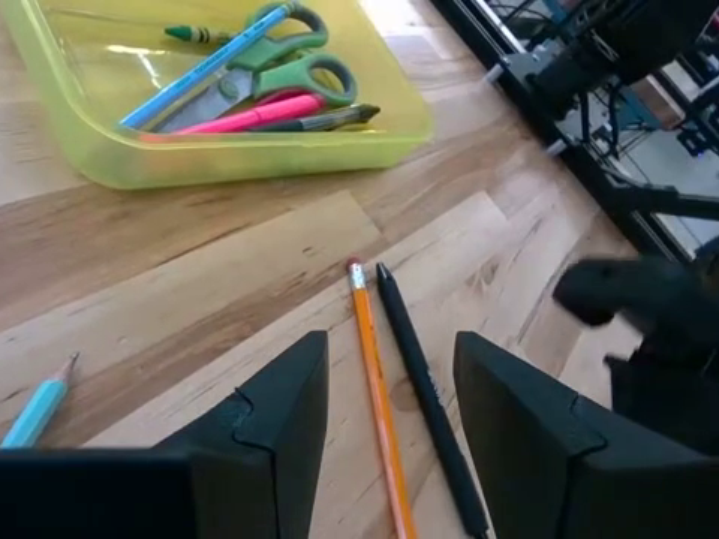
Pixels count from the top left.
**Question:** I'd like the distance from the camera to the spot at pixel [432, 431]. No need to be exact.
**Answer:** That's 23 cm.

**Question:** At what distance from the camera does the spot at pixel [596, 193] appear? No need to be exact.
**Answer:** The spot at pixel [596, 193] sits about 54 cm away.

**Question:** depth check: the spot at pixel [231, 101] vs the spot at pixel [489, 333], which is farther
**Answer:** The spot at pixel [489, 333], it's more distant.

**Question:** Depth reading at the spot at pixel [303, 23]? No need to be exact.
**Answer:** About 34 cm from the camera.

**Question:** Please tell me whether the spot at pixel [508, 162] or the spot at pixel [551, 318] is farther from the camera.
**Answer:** The spot at pixel [508, 162].

